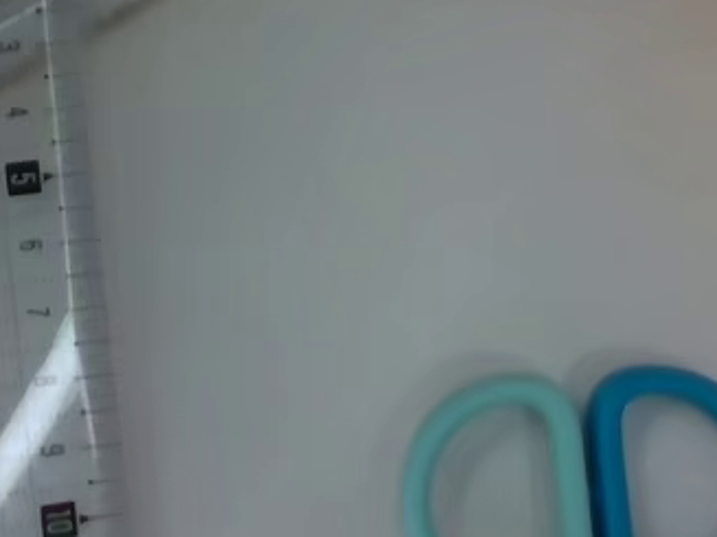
Prompt: Could you estimate how far the scissors seen at (x=593, y=529) is from the camera?
(A) 39.9 cm
(B) 83.5 cm
(C) 19.0 cm
Response: (C)

Prompt: How far away from the viewer does the ruler seen at (x=12, y=281) sit?
(A) 19.8 cm
(B) 47.4 cm
(C) 30.6 cm
Response: (A)

Prompt: Can you measure the scissors seen at (x=593, y=529) to the ruler seen at (x=12, y=281)?
(A) 6.3 cm
(B) 9.2 cm
Response: (B)

Prompt: How far off is pixel (x=14, y=391) from pixel (x=369, y=334)?
(A) 5.3 cm
(B) 9.7 cm
Response: (A)

Prompt: Check whether the distance from the camera to pixel (x=641, y=321) exceeds 10 cm.
(A) No
(B) Yes
Response: (B)

Prompt: I'm wondering how far pixel (x=163, y=172) is from pixel (x=215, y=452).
(A) 4.3 cm
(B) 6.9 cm
Response: (A)

Prompt: Please report the distance between the lens and pixel (x=163, y=172).
(A) 86.6 cm
(B) 20.1 cm
(C) 41.7 cm
Response: (B)

